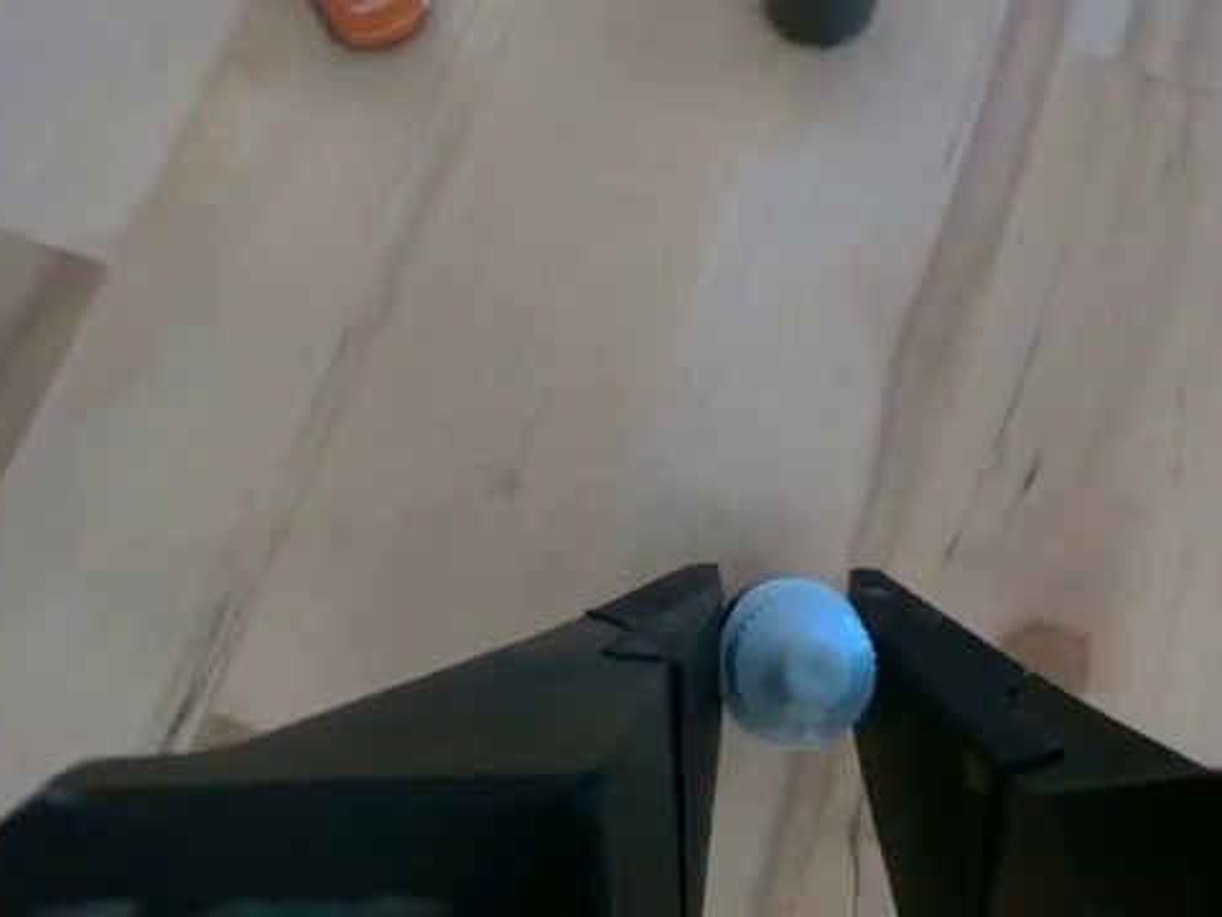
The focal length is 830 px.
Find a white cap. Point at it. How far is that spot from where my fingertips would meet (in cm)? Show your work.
Where the fingertips would meet: at (793, 603), depth ~ 10.9 cm
White cap: at (793, 655), depth ~ 8.5 cm
Forward = object depth - fingertip depth = 8.5 - 10.9 = -2.4 cm
Right of the fingertips ~ -0.2 cm
Down from the fingertips ~ 0.1 cm
Straight-line distance = sqrt(forward**2 + right**2 + down**2) = sqrt((-2.4)**2 + (-0.2)**2 + 0.1**2) = 2.4 cm
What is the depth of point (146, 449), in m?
0.12
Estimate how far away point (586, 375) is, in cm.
12.8
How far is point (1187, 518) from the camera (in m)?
0.12
